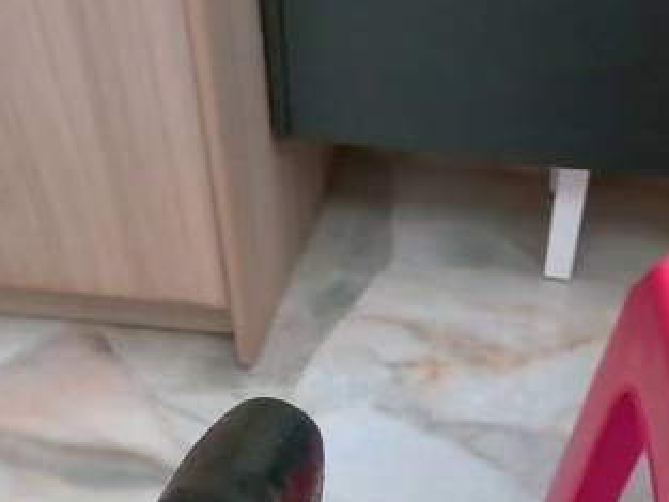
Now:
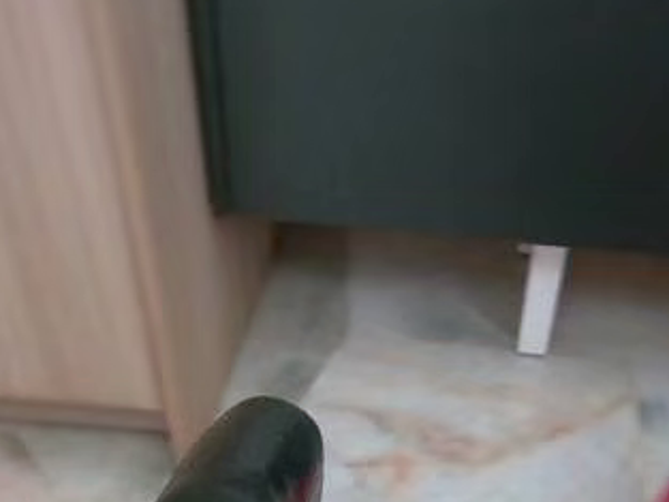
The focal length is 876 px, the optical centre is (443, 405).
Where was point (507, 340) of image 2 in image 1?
[535, 267]
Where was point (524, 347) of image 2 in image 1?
[550, 271]
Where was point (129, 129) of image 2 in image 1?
[207, 50]
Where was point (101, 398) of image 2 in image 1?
[176, 295]
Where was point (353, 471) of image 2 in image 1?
[393, 370]
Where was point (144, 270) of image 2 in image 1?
[216, 176]
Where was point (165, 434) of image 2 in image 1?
[230, 335]
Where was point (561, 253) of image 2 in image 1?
[582, 190]
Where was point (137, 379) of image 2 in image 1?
[208, 284]
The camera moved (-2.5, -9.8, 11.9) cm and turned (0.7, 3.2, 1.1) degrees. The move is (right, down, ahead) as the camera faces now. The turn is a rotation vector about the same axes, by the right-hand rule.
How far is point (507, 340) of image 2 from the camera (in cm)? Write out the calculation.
In image 1: (535, 267)
Lens distortion: small
Corrected for the turn = (535, 267) rotated by (-0.7, -3.2, -1.1) degrees = (483, 277)
Parallax in y = 277 - 340 = -63 px
Pixels from centre = 277 - 405 = -128 px
Depth = (focal length · move down - pixels from centre · move ahead) / parallax = (876 · (-9.8) - (-128) · 11.9) / (-63) = (-8584.8 - (-1523.2)) / (-63) = -7061.6 / (-63) = 112.1 cm
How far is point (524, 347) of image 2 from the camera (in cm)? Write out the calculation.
In image 1: (550, 271)
Lens distortion: small
Corrected for the turn = (550, 271) rotated by (-0.7, -3.2, -1.1) degrees = (498, 281)
Parallax in y = 281 - 347 = -66 px
Pixels from centre = 281 - 405 = -124 px
Depth = (focal length · move down - pixels from centre · move ahead) / parallax = (876 · (-9.8) - (-124) · 11.9) / (-66) = (-8584.8 - (-1475.6)) / (-66) = -7109.2 / (-66) = 107.7 cm
